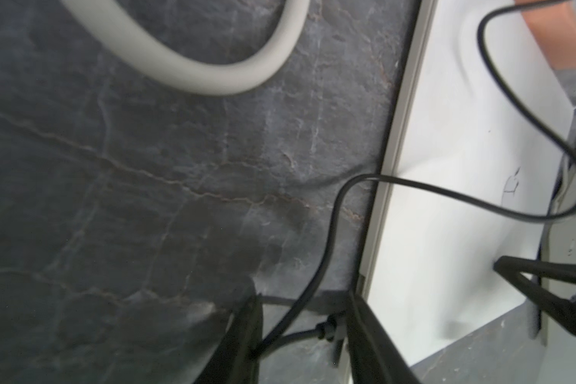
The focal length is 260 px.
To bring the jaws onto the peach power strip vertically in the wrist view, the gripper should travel 8 centimeters up.
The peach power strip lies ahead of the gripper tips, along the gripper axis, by 14 centimeters.
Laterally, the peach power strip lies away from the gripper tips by 19 centimeters right.
